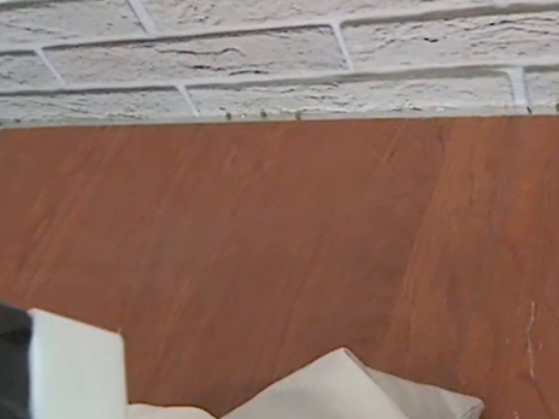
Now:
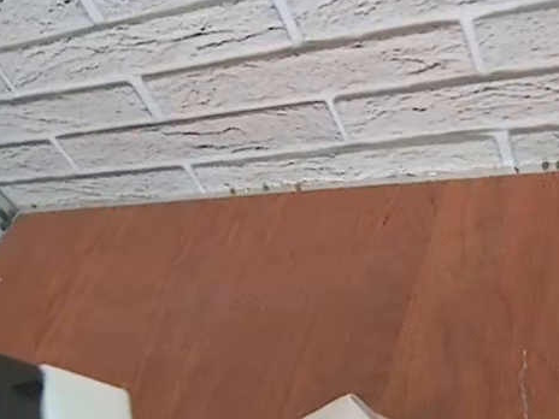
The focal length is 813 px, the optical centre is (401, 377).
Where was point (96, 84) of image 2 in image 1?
out of view
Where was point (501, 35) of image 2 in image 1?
out of view
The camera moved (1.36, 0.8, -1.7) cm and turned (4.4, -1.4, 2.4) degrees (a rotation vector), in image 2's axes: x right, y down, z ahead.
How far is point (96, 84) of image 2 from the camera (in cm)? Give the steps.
In image 1: out of view, so can't triangulate
Estimated depth ≈ 72.3 cm
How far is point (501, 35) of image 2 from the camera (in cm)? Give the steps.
In image 1: out of view, so can't triangulate
Estimated depth ≈ 56.9 cm
